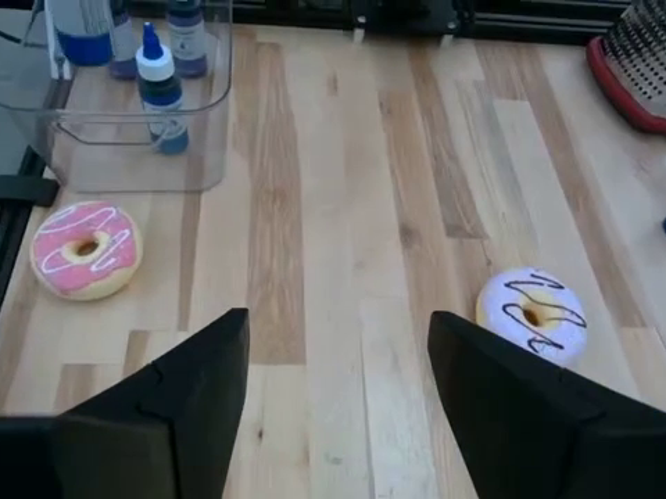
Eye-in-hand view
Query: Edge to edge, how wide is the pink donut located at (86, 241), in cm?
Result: I'd say 7.9 cm.
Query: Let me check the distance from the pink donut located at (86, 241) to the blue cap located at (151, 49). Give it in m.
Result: It's about 0.158 m.
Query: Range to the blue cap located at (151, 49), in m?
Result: It's 0.338 m away.
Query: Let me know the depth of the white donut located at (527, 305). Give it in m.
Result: It's roughly 0.350 m from the lens.
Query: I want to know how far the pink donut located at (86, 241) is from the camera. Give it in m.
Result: That's 0.356 m.
